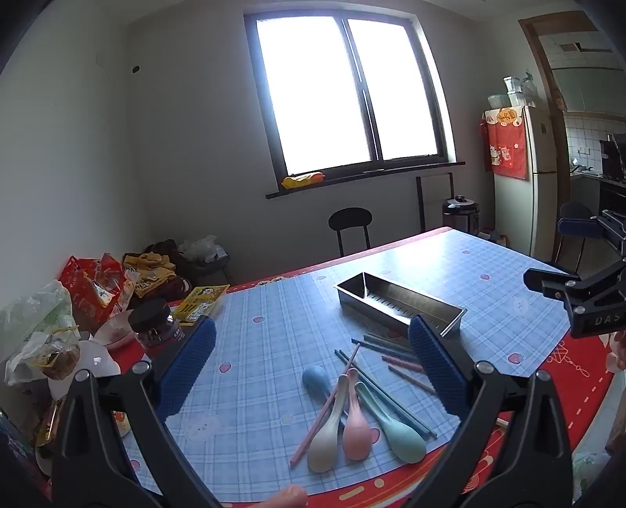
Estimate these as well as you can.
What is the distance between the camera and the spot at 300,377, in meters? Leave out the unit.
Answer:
0.36
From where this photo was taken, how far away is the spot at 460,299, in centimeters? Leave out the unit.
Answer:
44
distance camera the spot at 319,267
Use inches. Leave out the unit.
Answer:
30
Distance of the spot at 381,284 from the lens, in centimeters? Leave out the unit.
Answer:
54
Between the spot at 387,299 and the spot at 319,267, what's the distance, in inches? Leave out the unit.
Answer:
12
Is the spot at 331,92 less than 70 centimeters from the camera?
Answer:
No.
